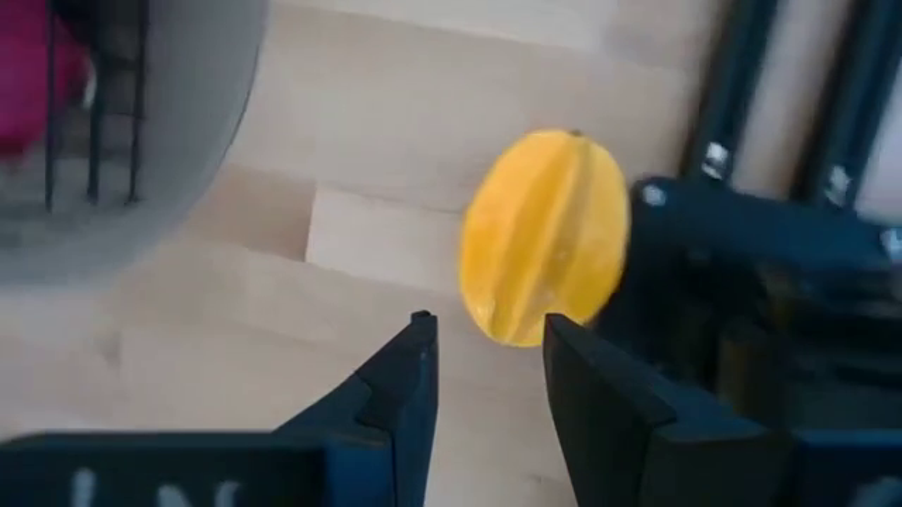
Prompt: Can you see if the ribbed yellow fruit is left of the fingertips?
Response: no

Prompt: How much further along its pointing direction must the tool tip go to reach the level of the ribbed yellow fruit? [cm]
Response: 9.5

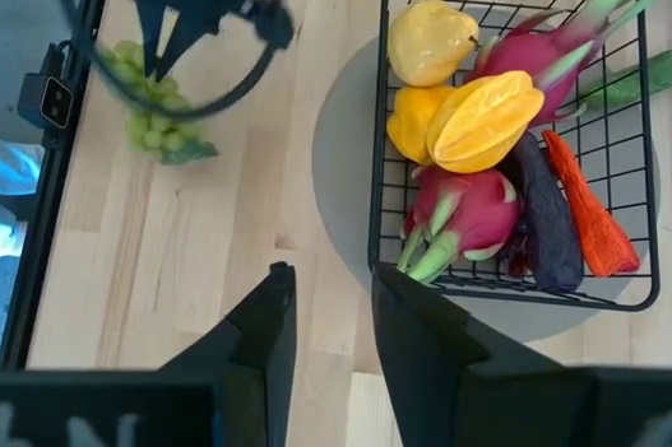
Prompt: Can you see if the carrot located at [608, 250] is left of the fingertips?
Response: no

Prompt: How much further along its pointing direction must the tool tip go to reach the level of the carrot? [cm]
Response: 20.4

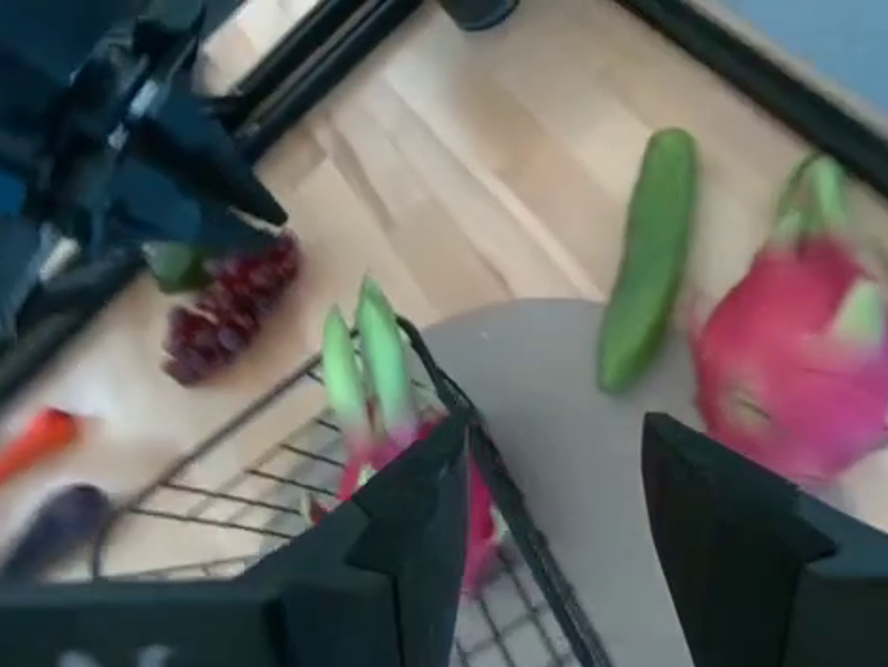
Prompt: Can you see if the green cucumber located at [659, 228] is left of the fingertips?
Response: no

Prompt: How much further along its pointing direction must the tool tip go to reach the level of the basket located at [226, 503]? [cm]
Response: 28.5

